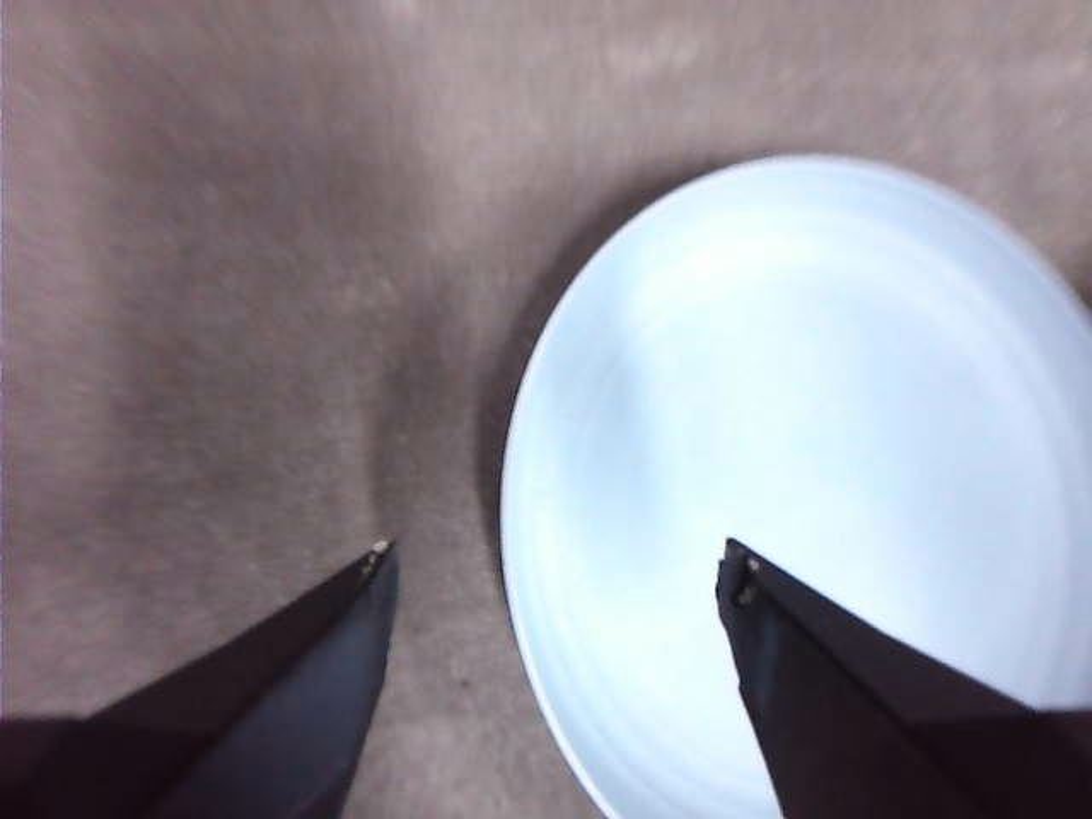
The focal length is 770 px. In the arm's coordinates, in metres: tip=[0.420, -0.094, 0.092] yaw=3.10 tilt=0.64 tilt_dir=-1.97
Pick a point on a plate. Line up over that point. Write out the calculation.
Plate: pixel (813, 362)
Spot straight below the gripper: (497, 577)
Gap right in the picture ≈ 0.100 m
Gap up in the picture ≈ 0.065 m
Picture right, in the arm's axes = (cos(yaw), sin(yaw)) = (cos(3.10), sin(3.10)) = (-0.999, 0.042)
Picture up, in the arm's axes = (-sin(yaw), cos(yaw)) = (-0.042, -0.999)
Move = gap right × picture right + gap up × picture up = 0.100 × (-0.999, 0.042) + 0.065 × (-0.042, -0.999) = (-0.103, -0.061) m
Target = tip + move = (0.420, -0.094) + (-0.103, -0.061) = (0.317, -0.155) m
Distance to move = √((-0.103)² + (-0.061)²) = 0.120 m
Already lined up (within 0.02 m)? 0.120 ≥ 0.02, so no
